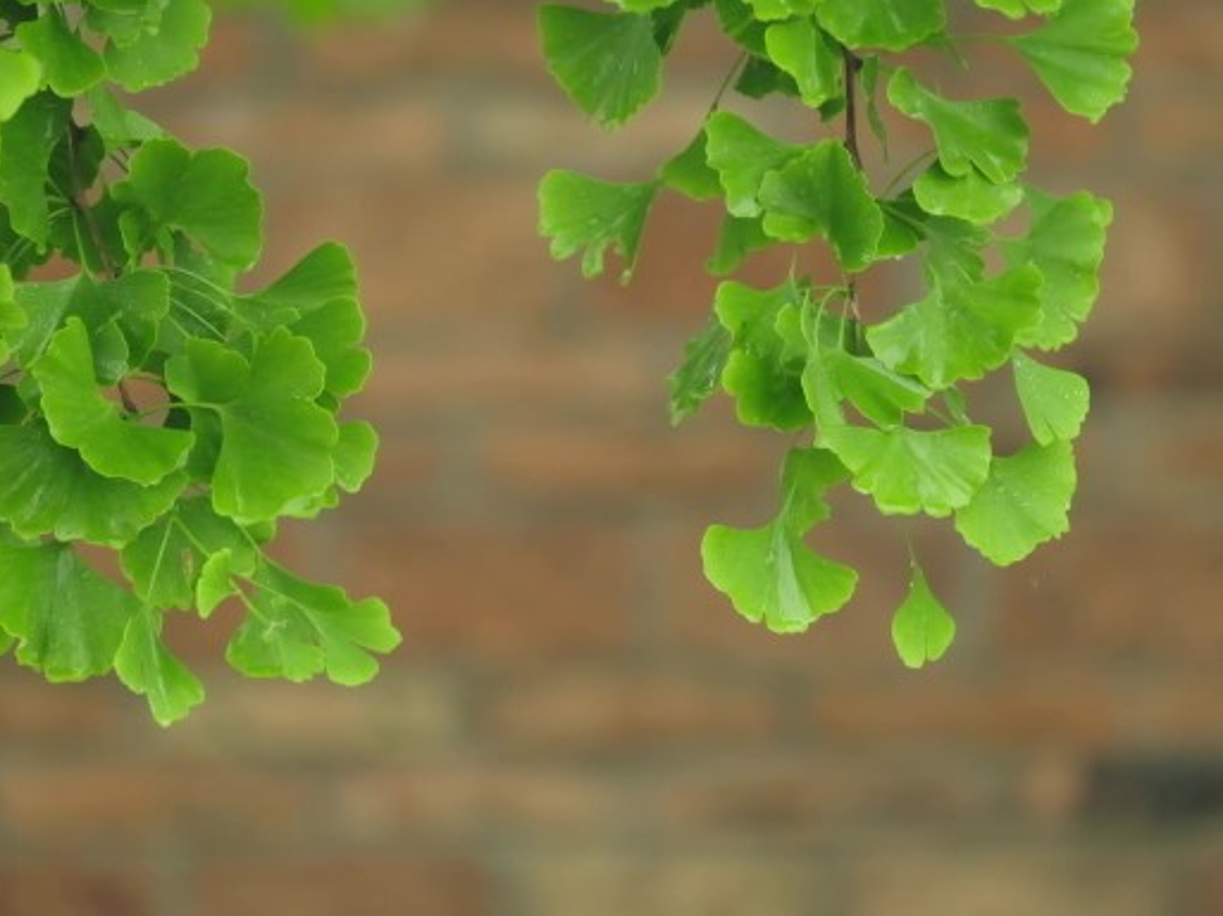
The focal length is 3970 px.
Operator: How far back from the lens is the spot at (x=890, y=394)?
Robot: 1.19 metres.
Operator: How far off is the ginkgo leaf at pixel (x=261, y=423) from the single hanging ginkgo leaf at pixel (x=783, y=552)?
Robot: 0.17 metres.
Operator: Camera distance of the ginkgo leaf at pixel (x=261, y=423)?
Robot: 1.17 metres.
Operator: Between the spot at (x=160, y=39) and the spot at (x=904, y=413), how far is it?
Robot: 0.26 metres.
Operator: need distance the spot at (x=890, y=394) to the spot at (x=10, y=576)
Robot: 0.27 metres.
Operator: Looking at this photo, what's the depth of the single hanging ginkgo leaf at pixel (x=783, y=552)?
Robot: 1.24 metres.
Operator: Checking: how far is the spot at (x=160, y=39) from my camera right now?
Robot: 1.24 metres.
Operator: Find the distance between the spot at (x=904, y=413) and the camera.
Robot: 1.22 metres.
